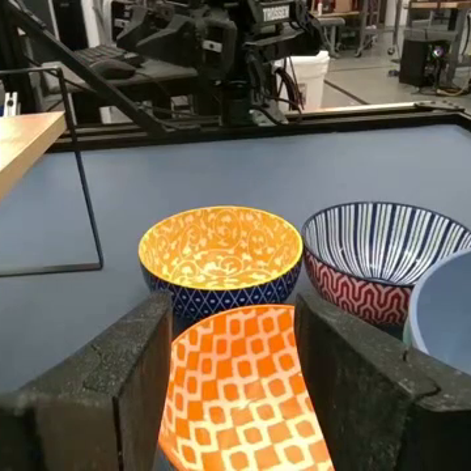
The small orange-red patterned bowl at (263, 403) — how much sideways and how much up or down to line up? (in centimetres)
Right 2.9 cm / down 11.9 cm.
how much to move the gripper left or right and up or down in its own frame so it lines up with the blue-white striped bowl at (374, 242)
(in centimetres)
Right 14.3 cm / down 7.5 cm.
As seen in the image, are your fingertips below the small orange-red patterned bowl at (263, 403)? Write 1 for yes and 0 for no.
0.
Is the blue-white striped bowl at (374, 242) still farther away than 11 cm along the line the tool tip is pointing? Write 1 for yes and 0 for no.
1
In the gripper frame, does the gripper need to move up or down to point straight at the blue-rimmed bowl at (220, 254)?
Down.
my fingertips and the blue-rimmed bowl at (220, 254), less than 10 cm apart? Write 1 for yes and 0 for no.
0
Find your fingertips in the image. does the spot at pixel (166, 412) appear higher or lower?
Lower.
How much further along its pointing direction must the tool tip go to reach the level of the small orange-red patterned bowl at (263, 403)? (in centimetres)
About 9.8 cm.
